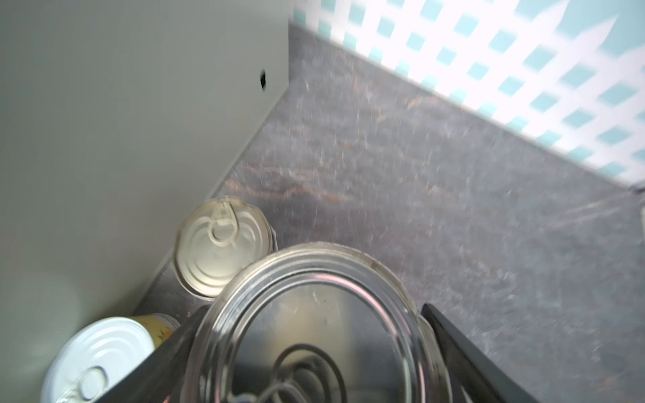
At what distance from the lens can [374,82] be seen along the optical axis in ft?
1.361

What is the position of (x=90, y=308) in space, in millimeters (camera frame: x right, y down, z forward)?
(-188, 90, 187)

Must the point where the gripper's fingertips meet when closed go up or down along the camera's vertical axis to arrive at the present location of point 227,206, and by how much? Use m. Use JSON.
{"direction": "up", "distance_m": 0.040}

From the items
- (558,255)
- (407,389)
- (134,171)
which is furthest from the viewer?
(558,255)

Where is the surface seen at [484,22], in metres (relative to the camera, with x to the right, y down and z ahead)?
(0.261, -0.246, 0.349)

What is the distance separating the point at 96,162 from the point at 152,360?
0.135m

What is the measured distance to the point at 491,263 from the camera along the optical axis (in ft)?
1.010

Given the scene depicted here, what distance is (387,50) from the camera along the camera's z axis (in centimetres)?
44.7

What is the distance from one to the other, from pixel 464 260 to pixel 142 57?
1.276 ft

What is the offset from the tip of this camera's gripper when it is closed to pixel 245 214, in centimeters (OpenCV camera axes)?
(-5.9, -3.3, 9.5)

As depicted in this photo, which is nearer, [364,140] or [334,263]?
[334,263]

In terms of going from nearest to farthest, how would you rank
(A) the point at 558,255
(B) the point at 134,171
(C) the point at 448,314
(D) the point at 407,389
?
(D) the point at 407,389 < (B) the point at 134,171 < (C) the point at 448,314 < (A) the point at 558,255

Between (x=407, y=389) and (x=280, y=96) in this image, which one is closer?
(x=407, y=389)

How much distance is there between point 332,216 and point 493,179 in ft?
0.897

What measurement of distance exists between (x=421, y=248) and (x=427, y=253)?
0.010 meters

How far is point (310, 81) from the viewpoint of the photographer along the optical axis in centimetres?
39.8

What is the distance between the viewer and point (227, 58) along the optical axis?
0.720 ft

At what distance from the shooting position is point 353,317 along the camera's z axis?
88mm

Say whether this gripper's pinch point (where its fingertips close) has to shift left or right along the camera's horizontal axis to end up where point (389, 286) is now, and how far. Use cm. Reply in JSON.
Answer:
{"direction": "right", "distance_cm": 3.0}

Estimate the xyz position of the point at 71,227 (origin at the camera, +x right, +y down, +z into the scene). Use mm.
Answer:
(-159, 21, 146)

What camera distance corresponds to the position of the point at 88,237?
0.161 meters

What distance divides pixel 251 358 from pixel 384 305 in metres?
0.053

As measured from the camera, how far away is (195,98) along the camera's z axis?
0.660ft

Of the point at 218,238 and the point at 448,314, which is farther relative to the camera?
the point at 448,314

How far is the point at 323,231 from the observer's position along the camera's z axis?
0.980 feet

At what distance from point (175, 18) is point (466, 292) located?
394mm

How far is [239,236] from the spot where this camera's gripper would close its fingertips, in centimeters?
10.8
